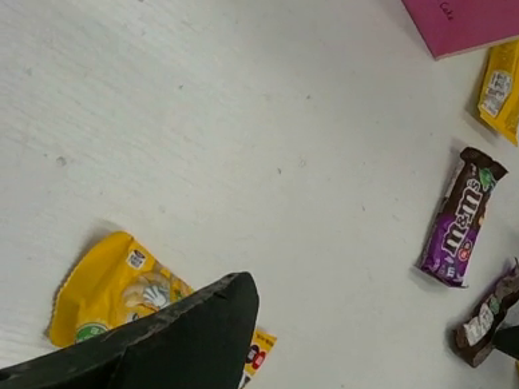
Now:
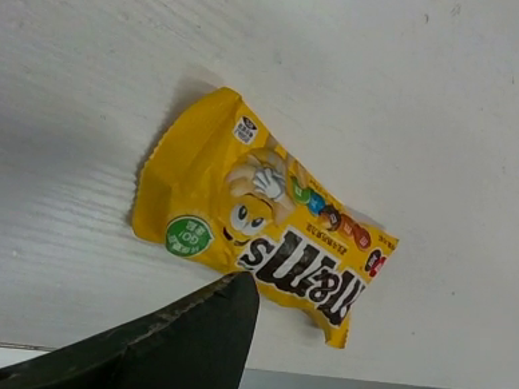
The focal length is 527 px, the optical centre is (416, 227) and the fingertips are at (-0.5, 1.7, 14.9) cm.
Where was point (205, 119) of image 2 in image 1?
[105, 254]
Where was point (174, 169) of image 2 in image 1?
[82, 291]
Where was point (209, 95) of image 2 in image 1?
[109, 237]
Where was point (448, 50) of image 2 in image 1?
[301, 191]
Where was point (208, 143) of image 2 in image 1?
[107, 271]
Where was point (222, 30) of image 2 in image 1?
[118, 193]
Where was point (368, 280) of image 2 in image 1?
[252, 372]
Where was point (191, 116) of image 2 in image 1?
[96, 253]
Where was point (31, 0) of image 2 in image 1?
out of view
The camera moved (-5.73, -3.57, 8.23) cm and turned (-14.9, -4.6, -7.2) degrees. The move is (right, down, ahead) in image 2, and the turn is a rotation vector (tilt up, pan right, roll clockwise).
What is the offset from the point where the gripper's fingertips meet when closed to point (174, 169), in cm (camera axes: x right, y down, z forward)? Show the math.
Match in image 1: (82, 291)
Lens distortion: small
Without the rotation = (82, 291) rotated by (14.9, 4.6, 7.2) degrees = (138, 115)
Disparity in y = 115 - 169 = -54 px
Pixels from centre = 115 - 227 = -112 px
Depth = (focal length * move down - pixels from centre * move ahead) / disparity = (527 * (-3.57) - (-112) * 8.23) / (-54) = (-1881.39 - (-921.76)) / (-54) = -959.63 / (-54) = 17.8 cm
Right of the camera = (x - centre x) * depth / focal length = (174 - 416) * 17.8 / 527 = -8.2 cm
Down from the camera = (y - centre y) * depth / focal length = (169 - 227) * 17.8 / 527 = -2.0 cm
Offset = (right, down, depth) - fingertips = (-8.2, -2.0, 17.8) - (-0.5, 1.7, 14.9) = (-7.7, -3.7, 2.9) cm
Is that point where the fingertips would close? no
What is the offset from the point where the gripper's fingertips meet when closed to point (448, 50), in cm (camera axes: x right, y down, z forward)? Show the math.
Match in image 1: (301, 191)
Lens distortion: small
Without the rotation = (301, 191) rotated by (14.9, 4.6, 7.2) degrees = (354, 37)
Disparity in x = 354 - 448 = -94 px
Pixels from centre = 354 - 416 = -62 px
Depth = (focal length * move right - pixels from centre * move ahead) / disparity = (527 * (-5.73) - (-62) * 8.23) / (-94) = (-3019.71 - (-510.26)) / (-94) = -2509.45 / (-94) = 26.7 cm
Right of the camera = (x - centre x) * depth / focal length = (448 - 416) * 26.7 / 527 = 1.6 cm
Down from the camera = (y - centre y) * depth / focal length = (50 - 227) * 26.7 / 527 = -9.0 cm
Offset = (right, down, depth) - fingertips = (1.6, -9.0, 26.7) - (-0.5, 1.7, 14.9) = (2.1, -10.7, 11.8) cm
Is that point where the fingertips would close? no
